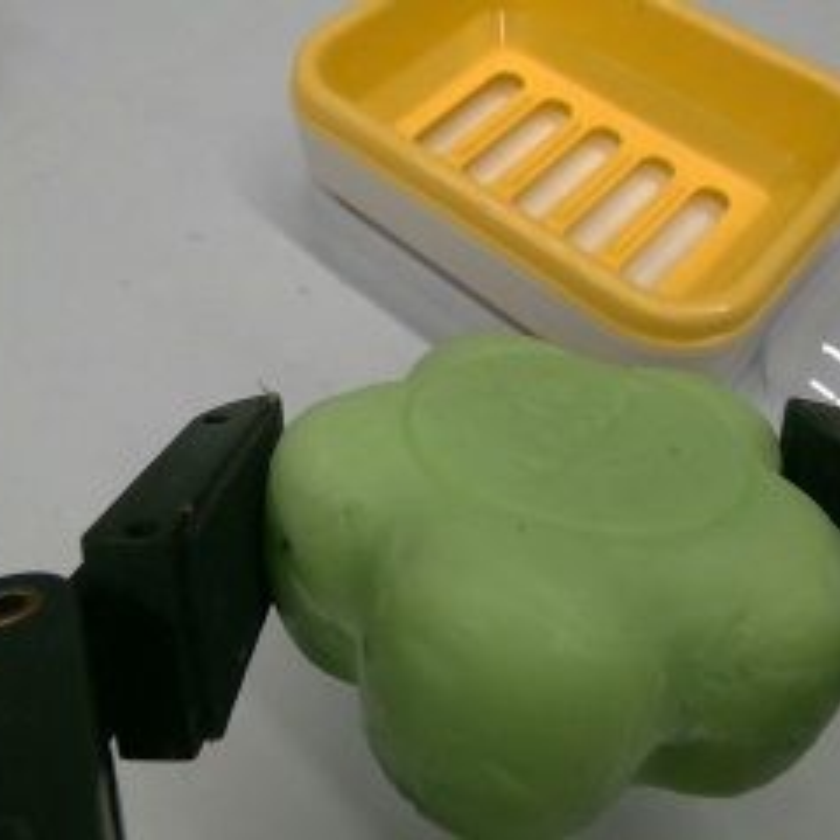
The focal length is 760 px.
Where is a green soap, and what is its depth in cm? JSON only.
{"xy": [561, 568], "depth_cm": 6.4}
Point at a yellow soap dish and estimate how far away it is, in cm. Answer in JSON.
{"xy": [610, 159], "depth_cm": 20.8}
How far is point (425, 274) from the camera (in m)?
0.201
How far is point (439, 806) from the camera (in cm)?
6.4
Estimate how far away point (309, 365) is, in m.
0.187
